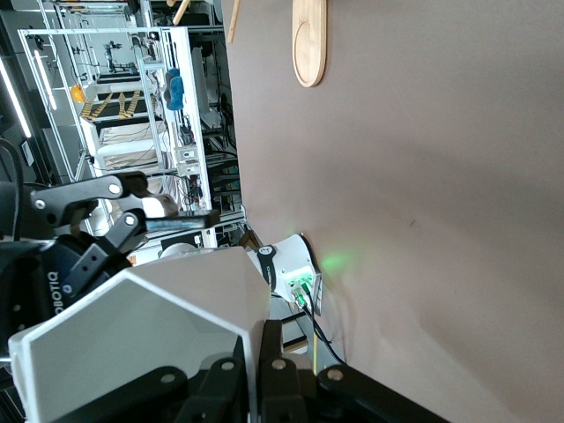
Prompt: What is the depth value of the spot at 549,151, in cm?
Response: 34.3cm

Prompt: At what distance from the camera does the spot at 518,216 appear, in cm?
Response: 38.8cm

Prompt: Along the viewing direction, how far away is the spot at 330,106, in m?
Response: 0.720m

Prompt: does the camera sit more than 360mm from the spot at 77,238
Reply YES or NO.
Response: NO

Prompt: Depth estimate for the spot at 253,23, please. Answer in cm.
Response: 103.6cm

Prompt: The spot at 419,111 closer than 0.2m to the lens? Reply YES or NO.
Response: NO

